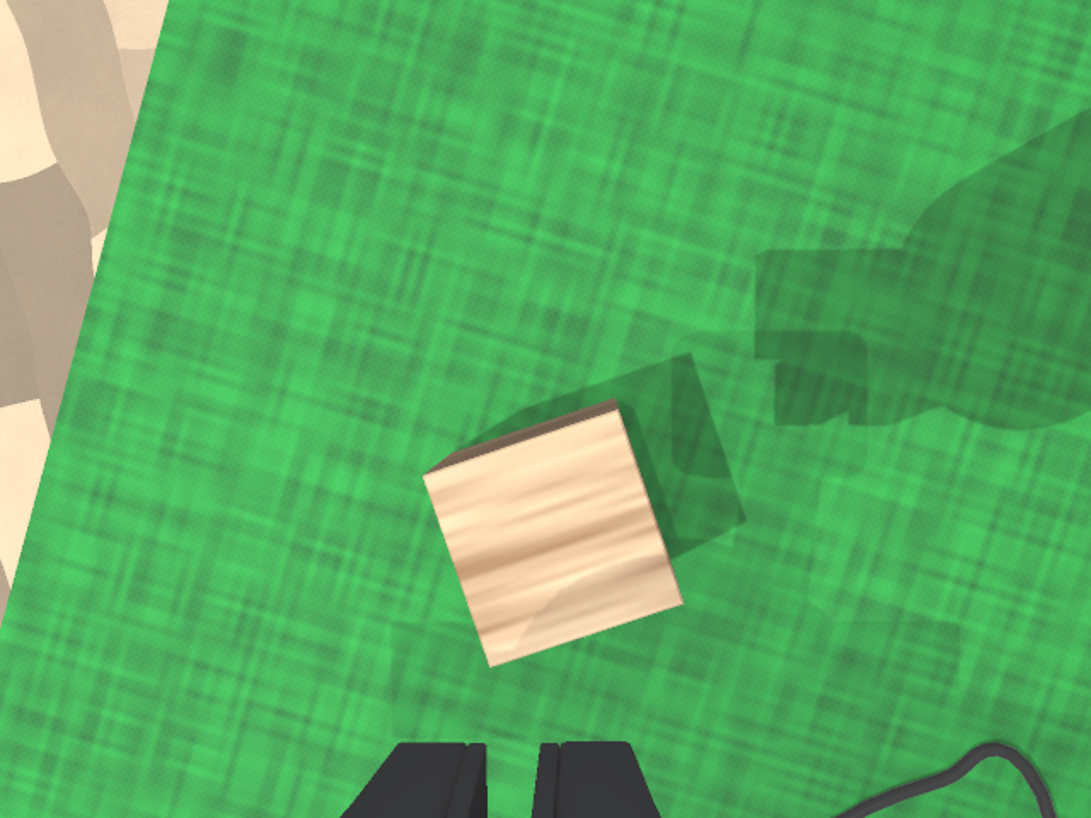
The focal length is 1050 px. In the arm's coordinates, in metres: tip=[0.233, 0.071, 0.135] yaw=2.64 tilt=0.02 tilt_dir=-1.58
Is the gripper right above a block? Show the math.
Block: pixel (553, 532)
Spot straight below the gripper: (554, 584)
Gap right in the image ≈ 0.000 m
Gap up in the image ≈ 0.012 m
Image right, in the arm's axes = (cos(yaw), sin(yaw)) = (cos(2.64), sin(2.64)) = (-0.877, 0.481)
Image up, in the arm's axes = (-sin(yaw), cos(yaw)) = (-0.481, -0.877)
Move = gap right × image right + gap up × image up = 0.000 × (-0.877, 0.481) + 0.012 × (-0.481, -0.877) = (-0.006, -0.011) m
Goal = tip + move = (0.233, 0.071) + (-0.006, -0.011) = (0.227, 0.060) m
Length of the move = √((-0.006)² + (-0.011)²) = 0.013 m
Lined up (within 0.02 m)? 0.013 < 0.02, so yes
